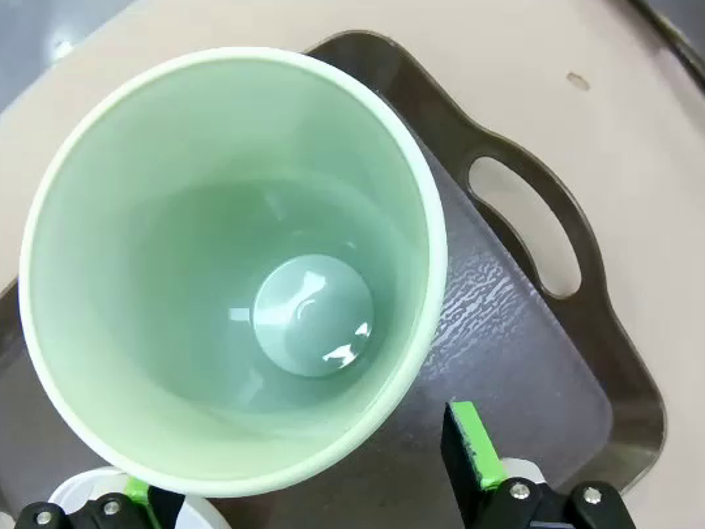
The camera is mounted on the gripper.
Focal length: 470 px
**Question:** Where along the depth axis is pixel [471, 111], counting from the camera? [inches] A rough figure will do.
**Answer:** 10

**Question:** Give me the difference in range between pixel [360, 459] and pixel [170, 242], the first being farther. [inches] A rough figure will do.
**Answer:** 4

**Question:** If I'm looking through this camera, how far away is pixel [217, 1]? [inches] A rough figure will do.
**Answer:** 11

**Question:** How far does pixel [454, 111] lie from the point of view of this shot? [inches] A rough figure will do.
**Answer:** 9

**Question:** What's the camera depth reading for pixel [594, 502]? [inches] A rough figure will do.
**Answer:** 3

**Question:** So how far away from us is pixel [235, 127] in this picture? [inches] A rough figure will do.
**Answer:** 4

